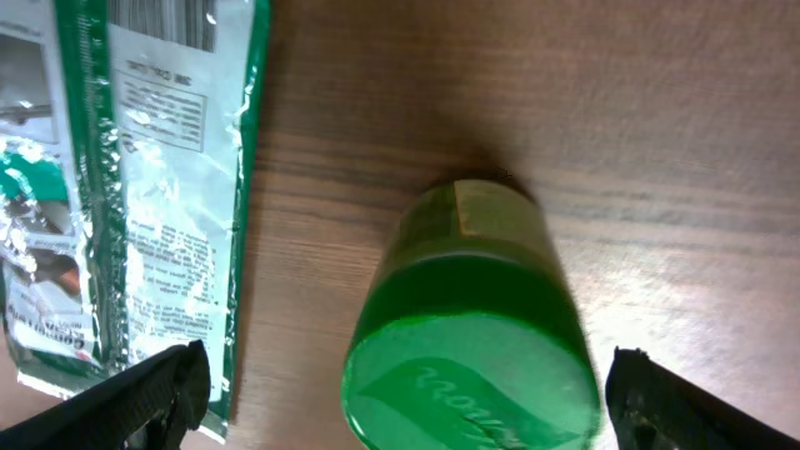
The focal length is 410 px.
Rotate this image 180 degrees: would the pale green packet at (x=129, y=118) then appear higher than the barcode?
Answer:
yes
After a vertical flip of this frame, where would the barcode appear: left or right?
Answer:
left
Is the barcode lost if only the left half of the frame is kept?
Answer:
no
